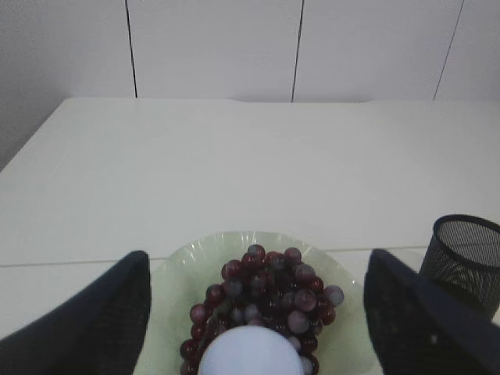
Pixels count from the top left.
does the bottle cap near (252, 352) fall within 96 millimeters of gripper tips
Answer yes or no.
yes
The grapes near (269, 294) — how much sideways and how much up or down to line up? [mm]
14 millimeters right / 158 millimeters down
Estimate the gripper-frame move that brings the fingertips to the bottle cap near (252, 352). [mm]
1 millimeter left / 43 millimeters down / 12 millimeters forward
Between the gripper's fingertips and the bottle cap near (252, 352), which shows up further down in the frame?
the bottle cap near (252, 352)
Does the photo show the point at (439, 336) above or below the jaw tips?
below
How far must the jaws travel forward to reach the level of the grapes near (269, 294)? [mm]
192 millimeters
